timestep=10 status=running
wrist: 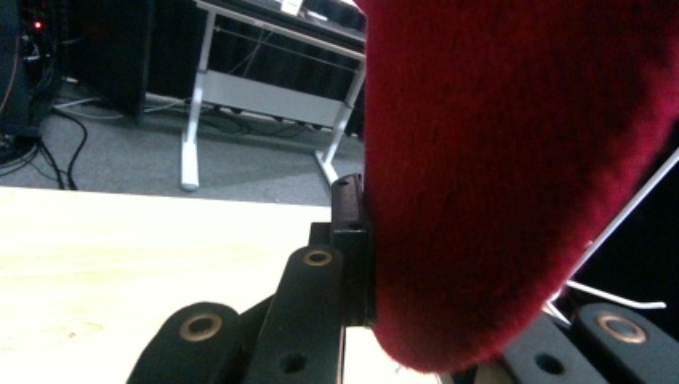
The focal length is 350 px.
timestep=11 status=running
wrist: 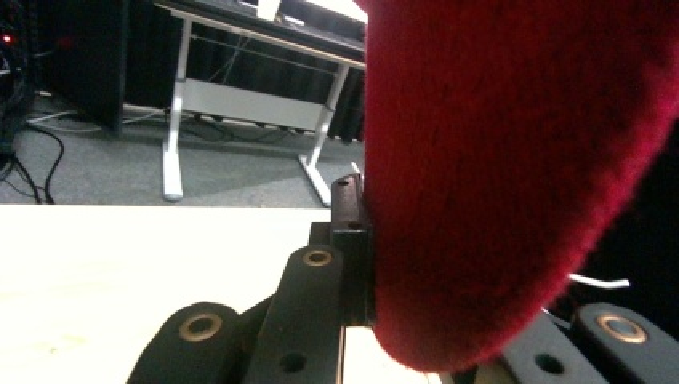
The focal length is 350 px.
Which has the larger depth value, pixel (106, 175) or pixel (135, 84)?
pixel (135, 84)
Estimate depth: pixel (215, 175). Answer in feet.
5.2
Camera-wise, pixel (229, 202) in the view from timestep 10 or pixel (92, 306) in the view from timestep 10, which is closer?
pixel (92, 306) in the view from timestep 10
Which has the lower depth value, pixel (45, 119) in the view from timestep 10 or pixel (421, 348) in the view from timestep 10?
pixel (421, 348) in the view from timestep 10
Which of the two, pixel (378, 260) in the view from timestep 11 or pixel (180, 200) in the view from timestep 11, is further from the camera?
pixel (180, 200) in the view from timestep 11
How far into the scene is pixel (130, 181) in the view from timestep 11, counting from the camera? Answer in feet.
4.4
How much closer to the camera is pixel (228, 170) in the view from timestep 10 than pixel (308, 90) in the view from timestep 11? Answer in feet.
1.0
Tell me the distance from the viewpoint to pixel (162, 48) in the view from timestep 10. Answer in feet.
5.5
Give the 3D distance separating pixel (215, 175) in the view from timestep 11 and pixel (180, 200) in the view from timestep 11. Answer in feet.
0.9
